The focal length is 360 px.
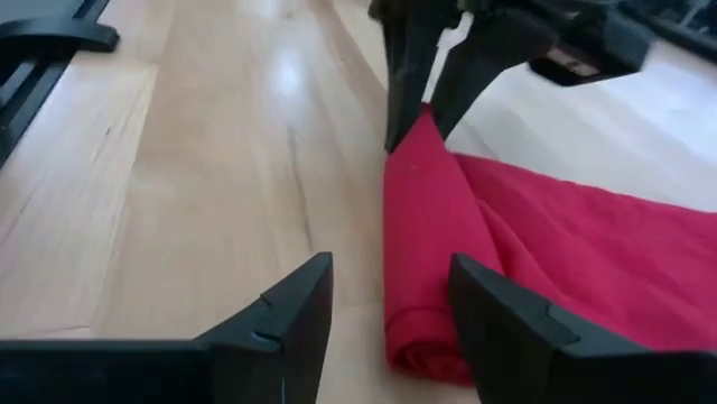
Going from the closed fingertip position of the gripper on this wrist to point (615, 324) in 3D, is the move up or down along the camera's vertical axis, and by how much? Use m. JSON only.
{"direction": "down", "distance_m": 0.029}

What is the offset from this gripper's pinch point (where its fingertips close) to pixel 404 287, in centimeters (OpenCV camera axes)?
(0.4, 0.9, 0.7)

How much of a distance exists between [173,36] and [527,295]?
0.871 feet

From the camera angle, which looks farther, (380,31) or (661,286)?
(380,31)

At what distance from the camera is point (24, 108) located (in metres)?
0.165

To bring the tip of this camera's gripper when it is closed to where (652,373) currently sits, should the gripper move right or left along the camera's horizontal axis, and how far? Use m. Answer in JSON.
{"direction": "right", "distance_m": 0.023}

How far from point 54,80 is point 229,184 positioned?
4.61 inches

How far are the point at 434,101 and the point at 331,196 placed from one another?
74mm

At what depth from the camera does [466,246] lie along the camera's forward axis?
124mm

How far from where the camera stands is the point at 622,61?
17.8 centimetres

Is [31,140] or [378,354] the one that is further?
[31,140]

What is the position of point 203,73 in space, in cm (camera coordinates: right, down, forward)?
(-9.4, -7.7, 21.7)

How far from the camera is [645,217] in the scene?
0.650 ft

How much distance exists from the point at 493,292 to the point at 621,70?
0.169 m

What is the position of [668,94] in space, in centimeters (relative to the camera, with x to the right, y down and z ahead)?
(30.7, -10.7, 35.9)

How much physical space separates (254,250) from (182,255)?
0.025 metres

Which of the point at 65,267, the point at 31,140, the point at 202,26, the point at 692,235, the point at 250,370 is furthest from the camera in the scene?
the point at 202,26

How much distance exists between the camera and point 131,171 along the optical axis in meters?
0.151

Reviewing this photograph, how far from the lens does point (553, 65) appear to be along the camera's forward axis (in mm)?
208

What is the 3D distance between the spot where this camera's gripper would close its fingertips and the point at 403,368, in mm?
33

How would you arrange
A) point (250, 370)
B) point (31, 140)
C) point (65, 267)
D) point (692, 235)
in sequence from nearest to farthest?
point (250, 370), point (65, 267), point (31, 140), point (692, 235)

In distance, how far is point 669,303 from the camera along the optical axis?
0.503 feet

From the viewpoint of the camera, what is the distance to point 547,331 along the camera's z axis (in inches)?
2.46

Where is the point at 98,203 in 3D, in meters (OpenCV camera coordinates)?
(-0.099, 0.000, 0.137)

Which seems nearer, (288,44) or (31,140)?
(31,140)

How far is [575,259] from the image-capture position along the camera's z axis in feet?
0.523

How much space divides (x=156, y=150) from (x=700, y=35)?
73.2 cm
